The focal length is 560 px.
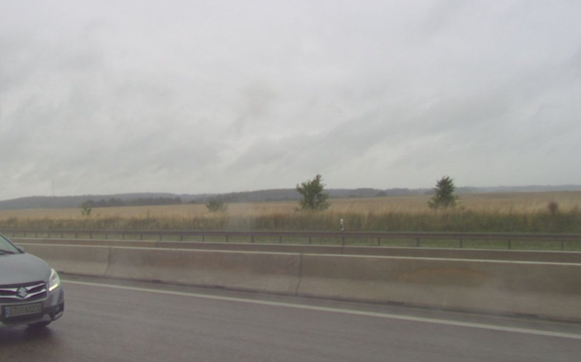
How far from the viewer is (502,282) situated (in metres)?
9.51

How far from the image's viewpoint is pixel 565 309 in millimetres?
8929

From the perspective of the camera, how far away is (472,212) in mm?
31474

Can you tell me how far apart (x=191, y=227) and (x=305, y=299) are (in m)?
30.5

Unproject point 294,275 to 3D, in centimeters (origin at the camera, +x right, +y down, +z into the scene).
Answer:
(7, 187, 1146)

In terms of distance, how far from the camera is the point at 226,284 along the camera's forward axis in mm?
12126

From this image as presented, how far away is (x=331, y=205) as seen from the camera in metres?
43.1

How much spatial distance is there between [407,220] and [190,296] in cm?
2352

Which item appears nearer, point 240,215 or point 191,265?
point 191,265

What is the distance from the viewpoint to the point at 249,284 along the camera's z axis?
467 inches

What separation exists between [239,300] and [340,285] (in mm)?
1929

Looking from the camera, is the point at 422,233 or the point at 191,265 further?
the point at 422,233

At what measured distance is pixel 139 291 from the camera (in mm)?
11601

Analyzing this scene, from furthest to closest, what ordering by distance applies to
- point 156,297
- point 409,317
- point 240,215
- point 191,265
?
1. point 240,215
2. point 191,265
3. point 156,297
4. point 409,317

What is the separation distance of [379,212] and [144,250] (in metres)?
22.5

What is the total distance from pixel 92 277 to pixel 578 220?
76.4ft

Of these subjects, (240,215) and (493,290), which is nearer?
(493,290)

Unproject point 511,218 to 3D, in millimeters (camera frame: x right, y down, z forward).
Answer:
(10779, 1891, 30222)

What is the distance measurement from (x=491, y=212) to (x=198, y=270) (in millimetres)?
22586

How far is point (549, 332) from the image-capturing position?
25.9 ft

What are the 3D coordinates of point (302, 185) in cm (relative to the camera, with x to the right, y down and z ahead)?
(77, 31, 4317)

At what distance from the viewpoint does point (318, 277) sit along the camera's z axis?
11147 mm

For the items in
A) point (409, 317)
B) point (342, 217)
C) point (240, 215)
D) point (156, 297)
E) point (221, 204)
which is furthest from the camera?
point (221, 204)
